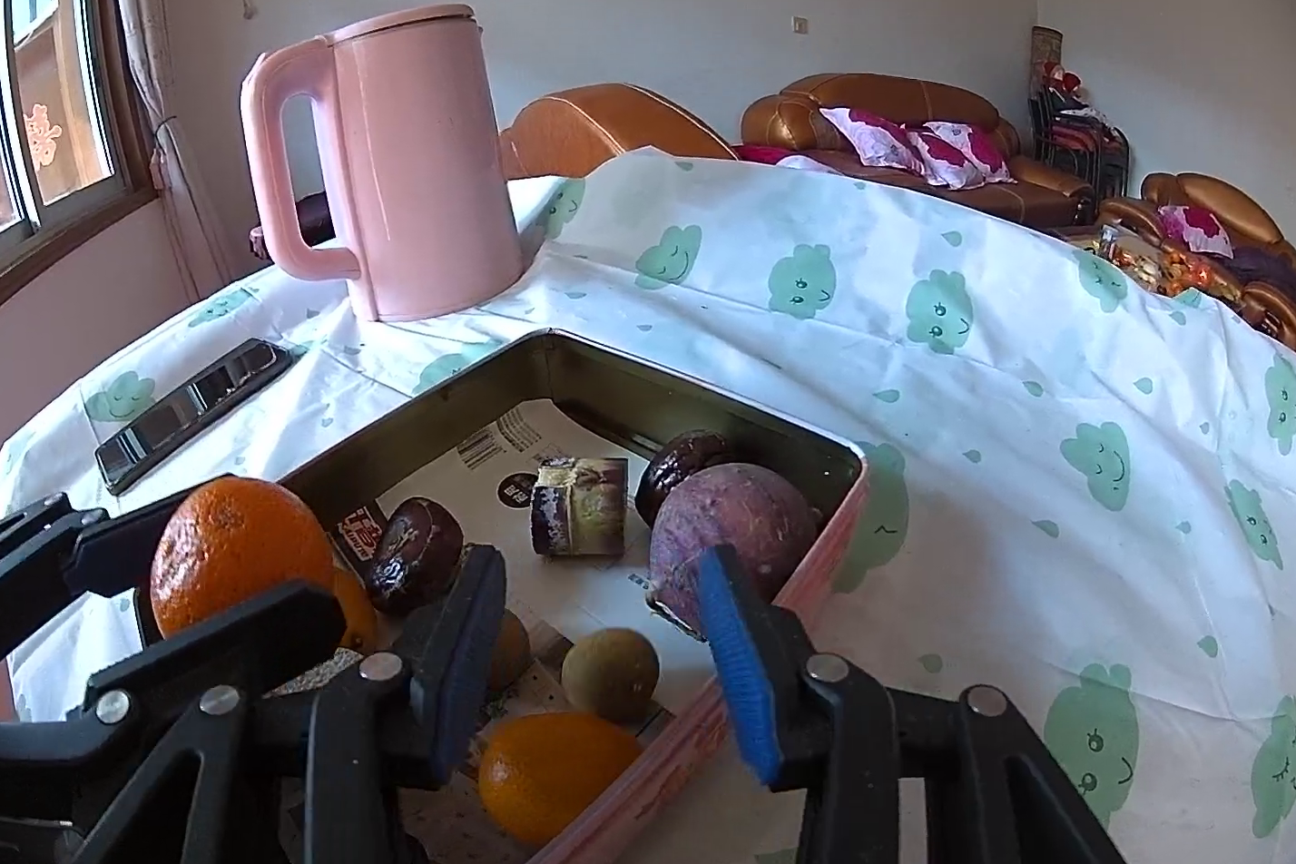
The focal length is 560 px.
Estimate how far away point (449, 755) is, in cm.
6.6
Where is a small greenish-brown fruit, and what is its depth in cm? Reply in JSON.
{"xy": [611, 672], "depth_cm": 12.8}
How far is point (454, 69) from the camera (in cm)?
30.1
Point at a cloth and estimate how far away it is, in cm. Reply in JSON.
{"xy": [1001, 355], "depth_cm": 26.0}
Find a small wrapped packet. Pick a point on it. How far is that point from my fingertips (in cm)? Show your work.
Where the fingertips would meet: pixel (604, 570), depth ≈ 12.9 cm
Small wrapped packet: pixel (579, 509), depth ≈ 17.3 cm
Forward = object depth − fingertip depth = 17.3 − 12.9 = 4.4 cm
Right of the fingertips ≈ -0.7 cm
Down from the fingertips ≈ -0.7 cm
Straight-line distance = √(forward² + right² + down²) = √(4.4² + (-0.7)² + (-0.7)²) = 4.5 cm
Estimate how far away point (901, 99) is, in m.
2.24
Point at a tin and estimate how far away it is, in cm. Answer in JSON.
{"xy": [851, 509], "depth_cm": 14.2}
